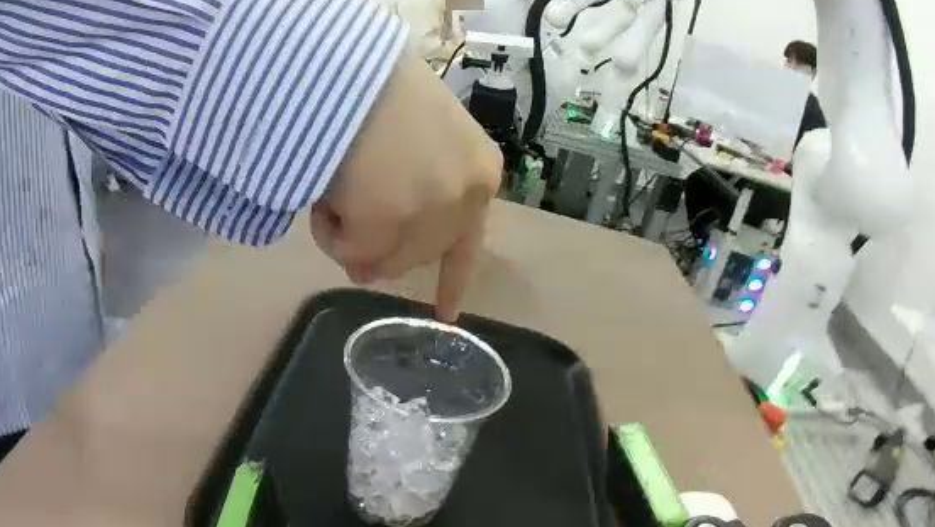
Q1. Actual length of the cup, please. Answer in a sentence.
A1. I'd put the cup at 0.124 m.

